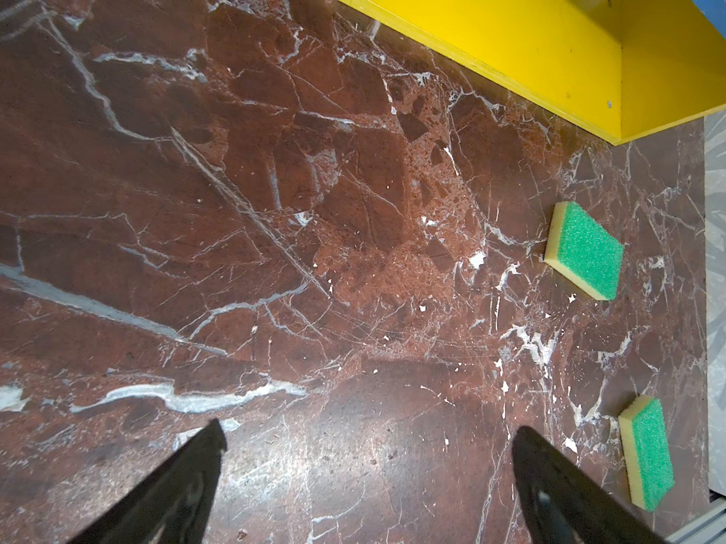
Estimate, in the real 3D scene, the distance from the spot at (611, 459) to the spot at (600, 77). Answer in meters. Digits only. 0.455
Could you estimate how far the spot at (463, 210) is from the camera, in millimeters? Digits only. 289
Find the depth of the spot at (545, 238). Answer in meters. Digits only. 0.343
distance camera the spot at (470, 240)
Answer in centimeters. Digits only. 29.1
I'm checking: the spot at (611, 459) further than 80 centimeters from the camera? no
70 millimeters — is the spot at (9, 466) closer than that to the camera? no
